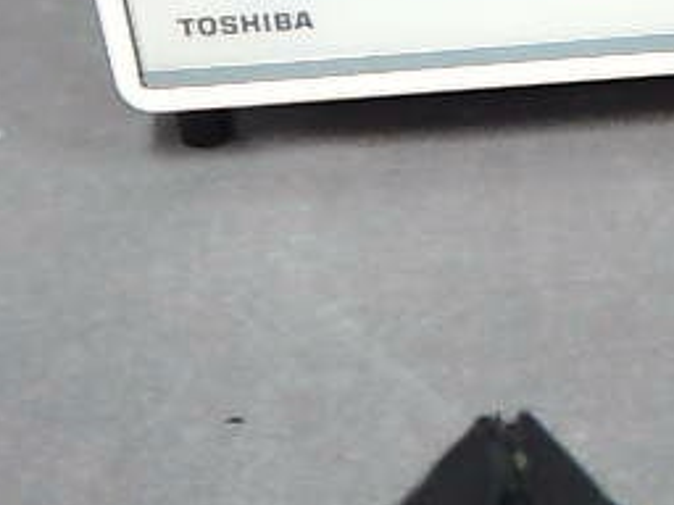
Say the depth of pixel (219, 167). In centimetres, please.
Around 41.2 cm.
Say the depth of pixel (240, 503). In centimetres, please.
Around 28.6 cm.
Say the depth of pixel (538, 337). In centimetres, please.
Around 32.1 cm.
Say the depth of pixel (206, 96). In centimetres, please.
Around 39.0 cm.
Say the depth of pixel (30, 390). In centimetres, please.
Around 32.8 cm.
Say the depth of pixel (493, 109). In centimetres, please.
Around 42.5 cm.
